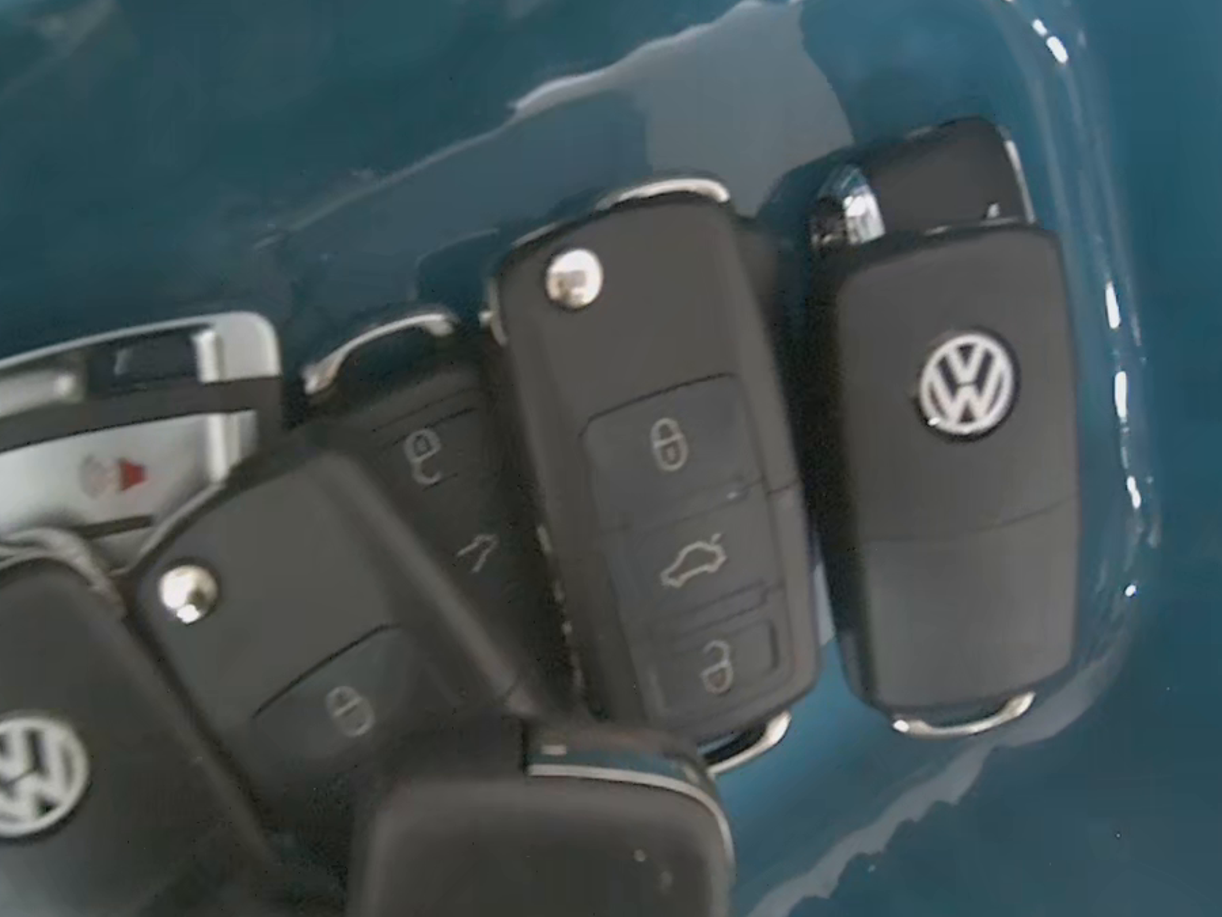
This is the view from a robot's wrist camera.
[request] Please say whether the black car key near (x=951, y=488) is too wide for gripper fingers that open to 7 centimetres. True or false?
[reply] false
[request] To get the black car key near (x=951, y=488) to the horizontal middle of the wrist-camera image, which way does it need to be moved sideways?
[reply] left
